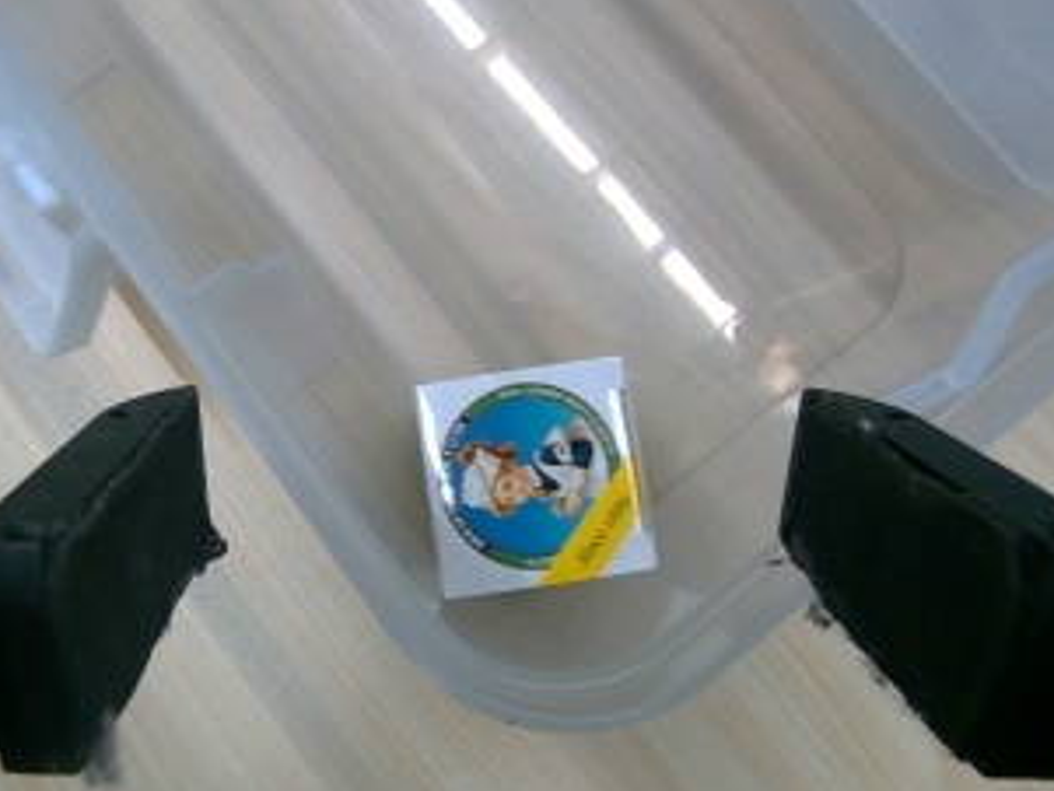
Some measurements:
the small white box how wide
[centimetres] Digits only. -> 4.3
